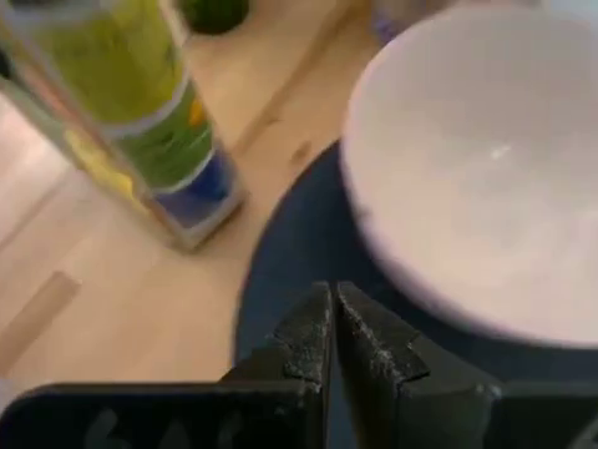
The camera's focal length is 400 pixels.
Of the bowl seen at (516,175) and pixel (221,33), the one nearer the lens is the bowl seen at (516,175).
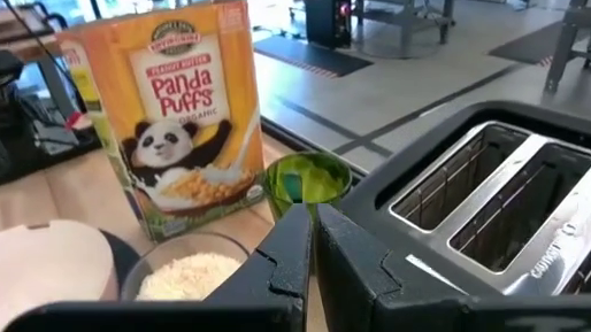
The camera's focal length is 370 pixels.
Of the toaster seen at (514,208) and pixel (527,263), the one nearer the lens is pixel (527,263).
